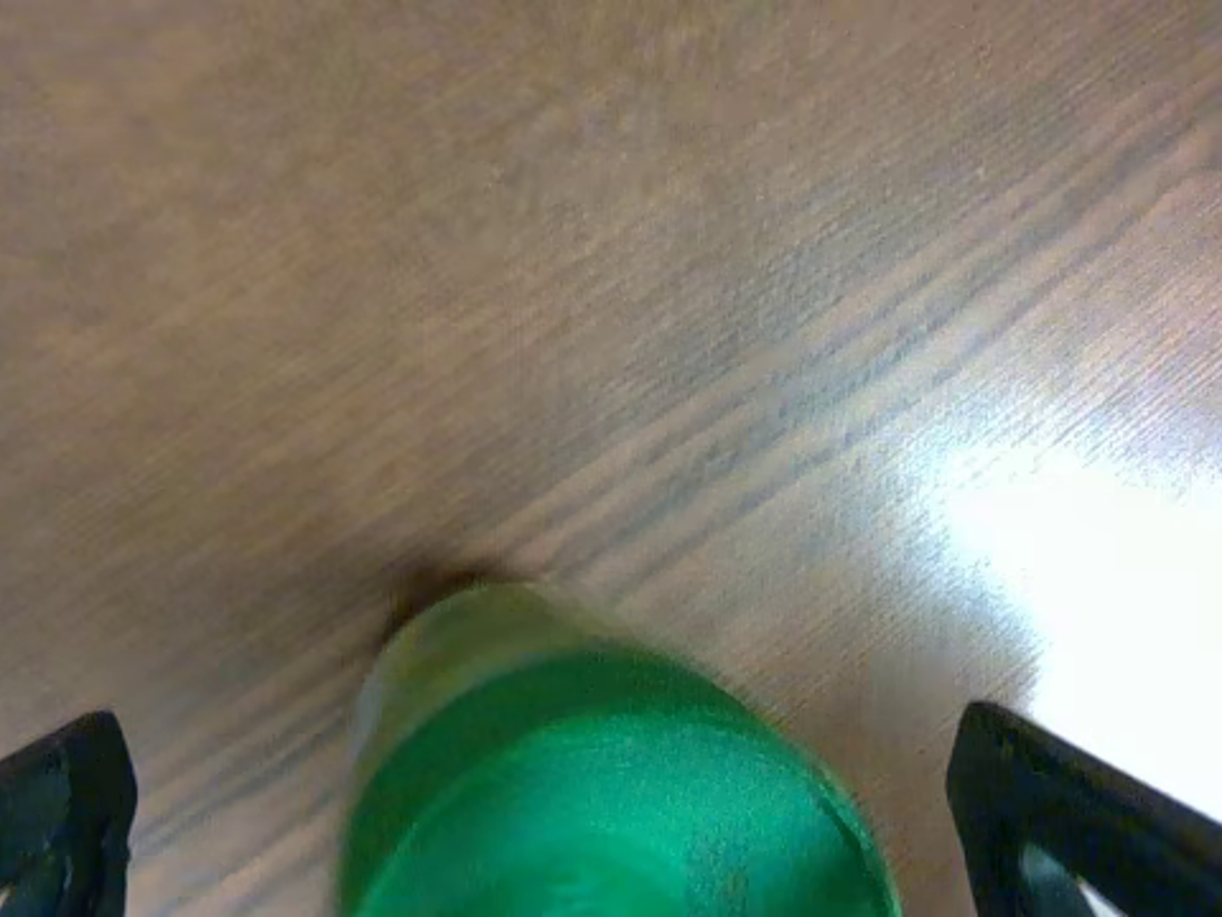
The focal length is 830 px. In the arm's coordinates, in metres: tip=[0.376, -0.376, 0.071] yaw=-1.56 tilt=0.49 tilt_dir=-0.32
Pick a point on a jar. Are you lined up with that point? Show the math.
Jar: at (596, 790)
Going straight down, the gripper lands at: (539, 752)
Gap right in the image ≈ 0.005 m
Gap up in the image ≈ -0.002 m
Image right, in the arm's axes = (cos(yaw), sin(yaw)) = (cos(-1.56), sin(-1.56)) = (0.011, -1.000)
Image up, in the arm's axes = (-sin(yaw), cos(yaw)) = (1.000, 0.011)
Move = gap right * image right + gap up * image up = 0.005 * (0.011, -1.000) + (-0.002) * (1.000, 0.011) = (-0.002, -0.005) m
Target = tip + move = (0.376, -0.376) + (-0.002, -0.005) = (0.374, -0.381) m
Length of the move = sqrt((-0.002)^2 + (-0.005)^2) = 0.005 m
Lined up (within 0.02 m)? 0.005 < 0.02, so yes
